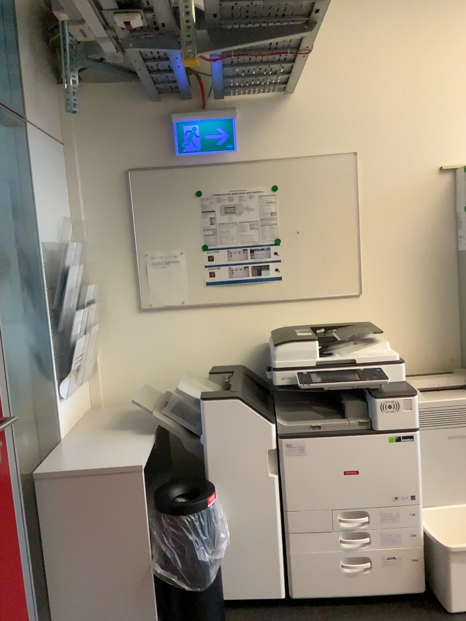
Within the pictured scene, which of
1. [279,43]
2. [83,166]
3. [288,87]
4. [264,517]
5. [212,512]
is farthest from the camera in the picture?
[83,166]

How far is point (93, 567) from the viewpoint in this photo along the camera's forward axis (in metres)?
2.08

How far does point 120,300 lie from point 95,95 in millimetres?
1079

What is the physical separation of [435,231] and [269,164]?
953 millimetres

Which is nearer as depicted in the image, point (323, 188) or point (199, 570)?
point (199, 570)

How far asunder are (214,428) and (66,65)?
1.77 m

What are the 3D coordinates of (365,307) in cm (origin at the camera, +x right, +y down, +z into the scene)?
(72, -2, 286)

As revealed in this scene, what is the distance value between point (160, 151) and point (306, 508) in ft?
6.18

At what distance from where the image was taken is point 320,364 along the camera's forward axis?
2345 millimetres

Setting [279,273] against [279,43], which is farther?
[279,273]

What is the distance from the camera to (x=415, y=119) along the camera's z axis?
274 centimetres

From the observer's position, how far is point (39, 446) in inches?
87.9

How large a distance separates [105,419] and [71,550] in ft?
2.27

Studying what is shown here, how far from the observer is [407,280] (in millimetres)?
2833

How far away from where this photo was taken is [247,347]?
2886mm

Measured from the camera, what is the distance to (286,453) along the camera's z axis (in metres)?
2.24

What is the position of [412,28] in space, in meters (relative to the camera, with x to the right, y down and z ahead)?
(0.92, -1.45, 2.69)

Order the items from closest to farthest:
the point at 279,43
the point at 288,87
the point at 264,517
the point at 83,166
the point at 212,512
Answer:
the point at 279,43, the point at 212,512, the point at 264,517, the point at 288,87, the point at 83,166

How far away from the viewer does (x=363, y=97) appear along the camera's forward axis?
272 centimetres

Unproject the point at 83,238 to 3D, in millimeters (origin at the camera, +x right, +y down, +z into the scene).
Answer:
(-791, -382, 2787)

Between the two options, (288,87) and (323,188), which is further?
(323,188)

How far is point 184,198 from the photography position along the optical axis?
9.11ft

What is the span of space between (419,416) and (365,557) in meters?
0.66
